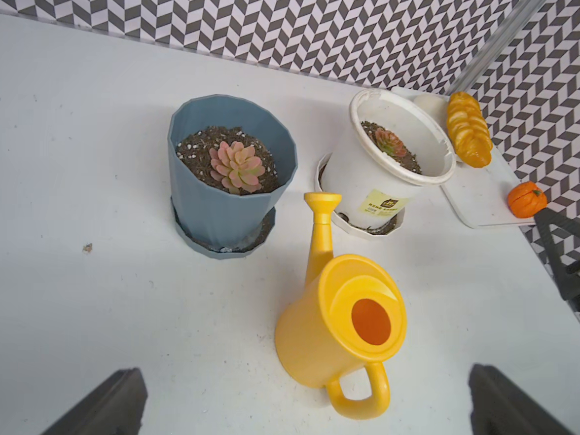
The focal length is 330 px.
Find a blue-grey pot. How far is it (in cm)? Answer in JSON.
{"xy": [220, 219], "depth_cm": 34.7}
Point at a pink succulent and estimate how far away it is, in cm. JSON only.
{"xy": [236, 165], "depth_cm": 37.8}
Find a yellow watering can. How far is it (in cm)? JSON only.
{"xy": [341, 327], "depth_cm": 27.7}
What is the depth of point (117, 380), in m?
0.08
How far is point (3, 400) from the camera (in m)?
0.28
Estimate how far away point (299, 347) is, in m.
0.33
